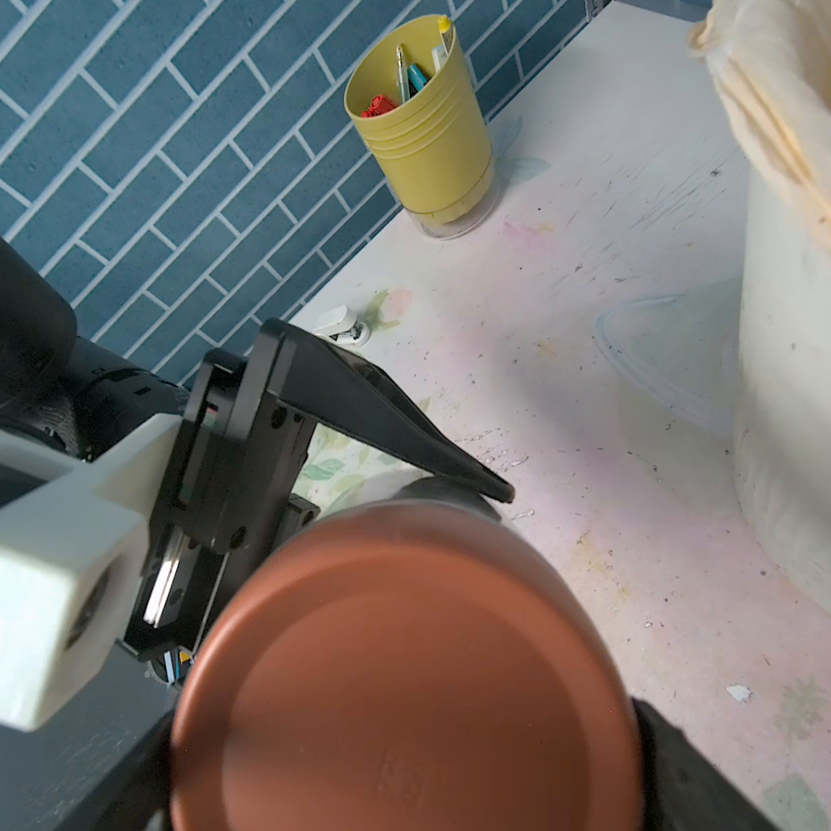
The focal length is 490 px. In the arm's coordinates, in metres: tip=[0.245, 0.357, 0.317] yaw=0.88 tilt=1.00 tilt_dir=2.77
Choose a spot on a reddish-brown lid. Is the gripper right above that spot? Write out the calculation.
Reddish-brown lid: pixel (403, 716)
Going straight down, the gripper lands at: (397, 725)
Gap right in the picture ≈ 0.011 m
Gap up in the picture ≈ 0.001 m
Picture right, in the arm's axes = (cos(yaw), sin(yaw)) = (cos(0.88), sin(0.88)) = (0.637, 0.771)
Picture up, in the arm's axes = (-sin(yaw), cos(yaw)) = (-0.771, 0.637)
Move = gap right * picture right + gap up * picture up = 0.011 * (0.637, 0.771) + 0.001 * (-0.771, 0.637) = (0.006, 0.009) m
New position = tip + move = (0.245, 0.357) + (0.006, 0.009) = (0.251, 0.366) m
Length of the move = sqrt(0.006^2 + 0.009^2) = 0.011 m
Lined up (within 0.02 m)? 0.011 < 0.02, so yes
